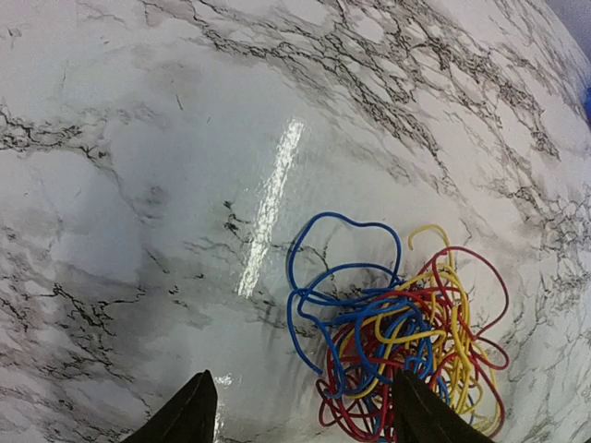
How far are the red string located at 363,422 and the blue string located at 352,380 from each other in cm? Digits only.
3.4
